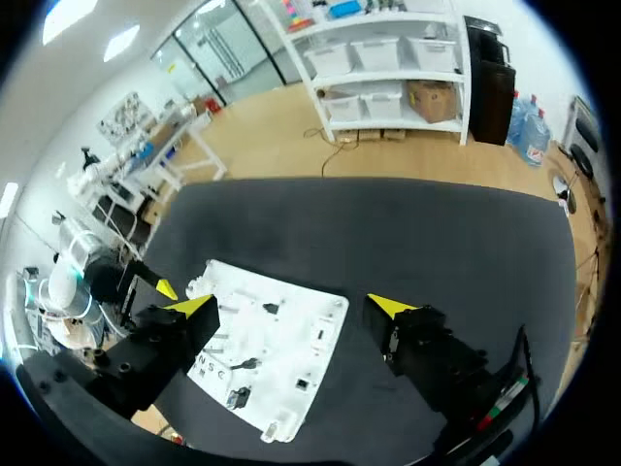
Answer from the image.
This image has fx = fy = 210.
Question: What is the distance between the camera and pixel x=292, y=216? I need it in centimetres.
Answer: around 39.0 centimetres

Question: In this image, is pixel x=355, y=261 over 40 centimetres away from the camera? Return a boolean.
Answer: false

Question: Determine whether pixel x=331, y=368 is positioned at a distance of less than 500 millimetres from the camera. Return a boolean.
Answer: true

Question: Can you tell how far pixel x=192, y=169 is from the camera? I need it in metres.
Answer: around 2.393 metres

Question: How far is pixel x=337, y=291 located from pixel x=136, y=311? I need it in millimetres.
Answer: around 622 millimetres

